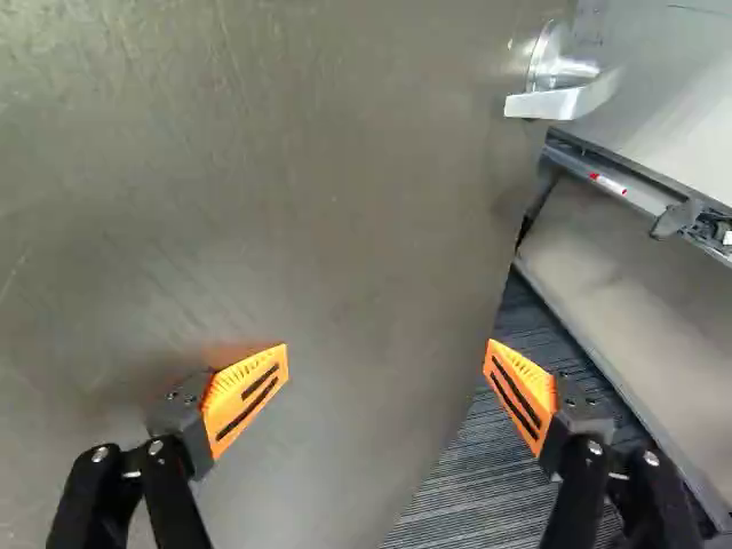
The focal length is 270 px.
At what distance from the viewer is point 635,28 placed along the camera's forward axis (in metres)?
0.62

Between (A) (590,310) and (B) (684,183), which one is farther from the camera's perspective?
(A) (590,310)

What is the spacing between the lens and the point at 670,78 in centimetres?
57.2

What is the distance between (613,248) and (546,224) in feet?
1.24

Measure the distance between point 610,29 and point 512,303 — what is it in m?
1.00

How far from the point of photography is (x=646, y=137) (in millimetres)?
656

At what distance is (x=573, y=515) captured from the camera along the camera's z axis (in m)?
0.08

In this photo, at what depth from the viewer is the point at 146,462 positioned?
0.10 meters

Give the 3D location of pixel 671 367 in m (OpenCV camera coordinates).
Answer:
(0.891, 0.245, 0.799)

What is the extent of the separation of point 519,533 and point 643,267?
88.7 centimetres

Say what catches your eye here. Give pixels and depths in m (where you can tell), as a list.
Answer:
- rail (630, 189): 0.690 m
- silver door handle (561, 105)
- dark door (296, 206)
- whiteboard (676, 68): 0.554 m

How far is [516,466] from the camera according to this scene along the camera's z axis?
865 millimetres

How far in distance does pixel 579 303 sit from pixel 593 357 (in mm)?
223

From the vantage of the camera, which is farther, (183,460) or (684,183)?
(684,183)

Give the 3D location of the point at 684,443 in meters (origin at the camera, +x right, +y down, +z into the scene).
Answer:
(0.914, 0.465, 0.771)

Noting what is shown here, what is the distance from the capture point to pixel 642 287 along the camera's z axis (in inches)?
34.30

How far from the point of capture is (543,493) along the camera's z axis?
0.80 metres
